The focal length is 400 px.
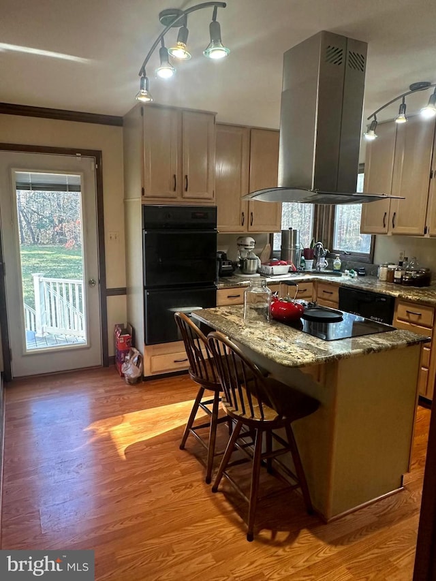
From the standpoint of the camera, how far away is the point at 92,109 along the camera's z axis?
3549 mm

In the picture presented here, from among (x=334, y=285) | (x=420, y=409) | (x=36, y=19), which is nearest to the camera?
(x=36, y=19)

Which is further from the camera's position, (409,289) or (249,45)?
(409,289)

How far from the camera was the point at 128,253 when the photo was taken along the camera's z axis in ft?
13.2

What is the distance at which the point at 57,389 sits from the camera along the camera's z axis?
3641mm

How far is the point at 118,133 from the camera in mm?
3895

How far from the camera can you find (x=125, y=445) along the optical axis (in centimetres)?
274

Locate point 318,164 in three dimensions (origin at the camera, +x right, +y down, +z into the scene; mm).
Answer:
(579, -727, 2279)

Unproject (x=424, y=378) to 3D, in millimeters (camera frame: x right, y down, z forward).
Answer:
(1736, 738, 3320)

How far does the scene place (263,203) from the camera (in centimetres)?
438

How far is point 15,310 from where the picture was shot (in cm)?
373

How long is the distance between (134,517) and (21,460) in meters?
0.97

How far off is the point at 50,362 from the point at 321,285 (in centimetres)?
294

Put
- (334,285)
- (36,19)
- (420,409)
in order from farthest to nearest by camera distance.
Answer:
(334,285)
(420,409)
(36,19)

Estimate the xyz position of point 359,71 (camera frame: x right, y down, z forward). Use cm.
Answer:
(81, -126, 227)

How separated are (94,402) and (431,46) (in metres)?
3.44

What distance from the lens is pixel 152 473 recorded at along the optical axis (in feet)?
8.04

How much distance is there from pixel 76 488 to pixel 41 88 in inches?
111

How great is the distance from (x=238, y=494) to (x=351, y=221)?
3.73 meters

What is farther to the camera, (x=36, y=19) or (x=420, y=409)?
(x=420, y=409)

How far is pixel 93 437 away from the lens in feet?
9.32

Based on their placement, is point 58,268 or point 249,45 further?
point 58,268

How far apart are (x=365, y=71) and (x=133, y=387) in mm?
3071
